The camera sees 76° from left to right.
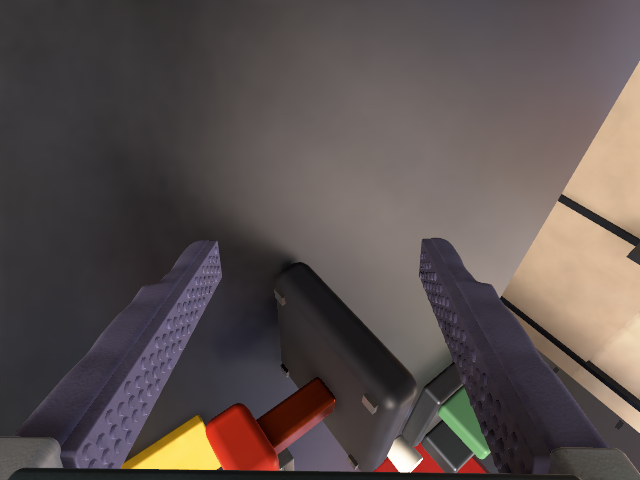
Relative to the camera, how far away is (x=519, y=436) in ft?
0.253

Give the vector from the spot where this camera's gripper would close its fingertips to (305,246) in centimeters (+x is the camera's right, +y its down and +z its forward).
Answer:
(-1.1, -0.2, 14.9)

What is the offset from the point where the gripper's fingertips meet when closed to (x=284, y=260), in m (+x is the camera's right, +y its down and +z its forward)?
(-0.026, 0.008, 0.143)

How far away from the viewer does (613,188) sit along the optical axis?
3244 millimetres

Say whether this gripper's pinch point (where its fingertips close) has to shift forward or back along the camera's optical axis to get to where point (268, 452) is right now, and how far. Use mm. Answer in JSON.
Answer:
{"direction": "forward", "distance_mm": 96}

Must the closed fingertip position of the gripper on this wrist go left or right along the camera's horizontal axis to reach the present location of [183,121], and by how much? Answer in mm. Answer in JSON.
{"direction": "left", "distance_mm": 63}

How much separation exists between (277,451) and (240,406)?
1.70 inches

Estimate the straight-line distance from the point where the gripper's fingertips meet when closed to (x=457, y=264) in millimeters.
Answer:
55

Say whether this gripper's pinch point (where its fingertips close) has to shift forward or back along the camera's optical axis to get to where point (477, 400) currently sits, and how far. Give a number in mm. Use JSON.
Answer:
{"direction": "back", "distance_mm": 68}

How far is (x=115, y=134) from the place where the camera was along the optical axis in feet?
0.577

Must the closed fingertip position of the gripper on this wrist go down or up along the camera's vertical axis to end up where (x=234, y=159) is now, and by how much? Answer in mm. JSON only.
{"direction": "up", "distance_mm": 51}

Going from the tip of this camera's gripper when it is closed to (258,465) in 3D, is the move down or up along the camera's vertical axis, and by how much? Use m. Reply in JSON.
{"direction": "down", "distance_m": 0.134}

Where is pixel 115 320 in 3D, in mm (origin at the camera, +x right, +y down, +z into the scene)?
(-56, 22, 113)

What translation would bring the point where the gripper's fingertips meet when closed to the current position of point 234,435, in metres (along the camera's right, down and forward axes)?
(-0.056, 0.121, 0.102)

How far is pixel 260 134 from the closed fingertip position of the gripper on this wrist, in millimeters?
92

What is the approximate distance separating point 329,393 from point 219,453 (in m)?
0.086

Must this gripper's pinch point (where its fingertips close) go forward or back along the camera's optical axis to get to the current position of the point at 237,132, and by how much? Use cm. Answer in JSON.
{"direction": "forward", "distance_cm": 4.6}

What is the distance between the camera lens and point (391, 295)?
1.622 feet

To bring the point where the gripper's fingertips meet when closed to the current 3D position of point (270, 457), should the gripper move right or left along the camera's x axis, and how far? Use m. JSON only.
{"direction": "left", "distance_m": 0.031}

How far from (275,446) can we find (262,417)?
0.071 ft
